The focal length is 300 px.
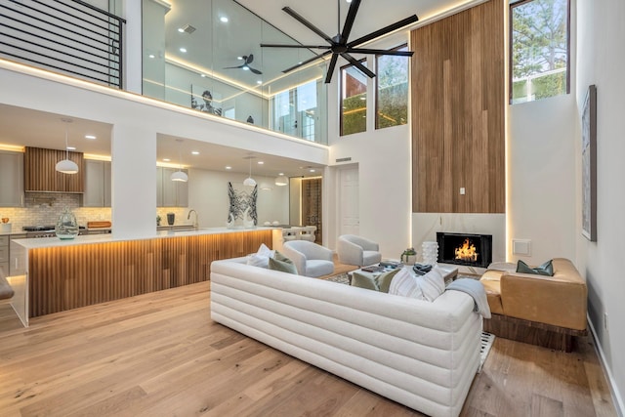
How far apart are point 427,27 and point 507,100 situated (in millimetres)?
2391

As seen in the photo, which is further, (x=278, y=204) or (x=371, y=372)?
(x=278, y=204)

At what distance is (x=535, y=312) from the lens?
2.89 metres

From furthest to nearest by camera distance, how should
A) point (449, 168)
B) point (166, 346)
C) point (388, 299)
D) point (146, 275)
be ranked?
point (449, 168), point (146, 275), point (166, 346), point (388, 299)

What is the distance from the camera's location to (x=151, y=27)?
5.44 m

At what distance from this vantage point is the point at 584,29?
3.82 m

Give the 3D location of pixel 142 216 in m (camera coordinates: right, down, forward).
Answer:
(-2.66, 0.12, 4.63)

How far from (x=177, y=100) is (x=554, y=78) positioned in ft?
21.4

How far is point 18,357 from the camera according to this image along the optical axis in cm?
271

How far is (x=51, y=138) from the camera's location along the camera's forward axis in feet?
16.9

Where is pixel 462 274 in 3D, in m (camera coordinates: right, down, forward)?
(2.92, 1.29, 5.78)

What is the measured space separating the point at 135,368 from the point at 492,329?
3.53 meters

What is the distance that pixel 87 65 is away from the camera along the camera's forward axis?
5.16 m

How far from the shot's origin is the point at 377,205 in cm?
732

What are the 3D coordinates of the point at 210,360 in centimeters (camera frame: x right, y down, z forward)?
(-91, 135, 263)

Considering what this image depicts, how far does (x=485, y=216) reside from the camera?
5.68 meters

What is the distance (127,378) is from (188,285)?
2.91 m

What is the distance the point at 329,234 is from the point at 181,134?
4.84 meters

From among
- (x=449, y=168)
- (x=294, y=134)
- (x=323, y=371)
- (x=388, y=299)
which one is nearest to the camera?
(x=388, y=299)

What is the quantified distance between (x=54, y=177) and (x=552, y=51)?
32.1 feet

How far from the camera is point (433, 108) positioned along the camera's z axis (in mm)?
6297

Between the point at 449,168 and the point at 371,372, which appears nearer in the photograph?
the point at 371,372
